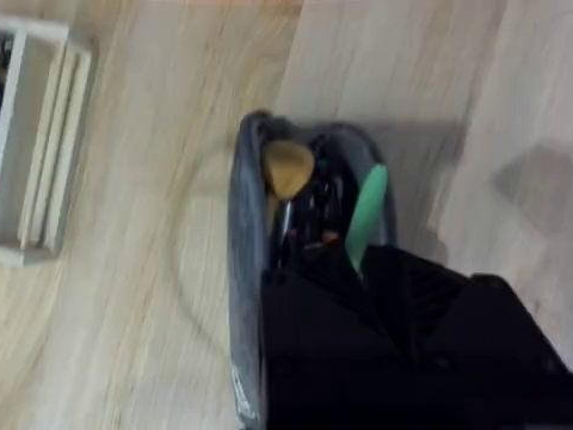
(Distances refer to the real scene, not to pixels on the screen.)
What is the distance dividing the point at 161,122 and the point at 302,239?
0.150 m

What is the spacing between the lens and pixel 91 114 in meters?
0.344

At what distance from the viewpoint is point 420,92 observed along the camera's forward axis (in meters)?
0.317

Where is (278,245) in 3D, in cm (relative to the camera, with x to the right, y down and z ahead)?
(-0.5, 2.0, 29.1)

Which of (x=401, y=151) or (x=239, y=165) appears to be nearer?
(x=239, y=165)

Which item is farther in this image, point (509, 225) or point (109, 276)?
point (109, 276)

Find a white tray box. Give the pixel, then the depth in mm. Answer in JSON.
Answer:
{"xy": [29, 142], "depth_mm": 325}

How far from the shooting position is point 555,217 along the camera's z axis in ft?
1.007

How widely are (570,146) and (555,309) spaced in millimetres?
110

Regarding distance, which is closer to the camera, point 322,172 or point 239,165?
point 239,165

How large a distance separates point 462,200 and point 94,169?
28.1 centimetres

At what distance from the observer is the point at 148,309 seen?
1.110 feet

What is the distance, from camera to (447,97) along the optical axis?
315 mm

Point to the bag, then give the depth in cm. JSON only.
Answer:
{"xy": [248, 239], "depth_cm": 23.8}

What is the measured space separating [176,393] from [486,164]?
28.6 centimetres

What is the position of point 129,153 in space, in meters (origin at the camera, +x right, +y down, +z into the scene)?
(-0.126, -0.049, 0.340)

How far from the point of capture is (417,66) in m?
0.317

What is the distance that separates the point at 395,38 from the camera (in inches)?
12.54

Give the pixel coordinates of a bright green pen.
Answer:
(367, 215)

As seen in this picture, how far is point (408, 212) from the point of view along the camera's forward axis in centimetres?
31.7
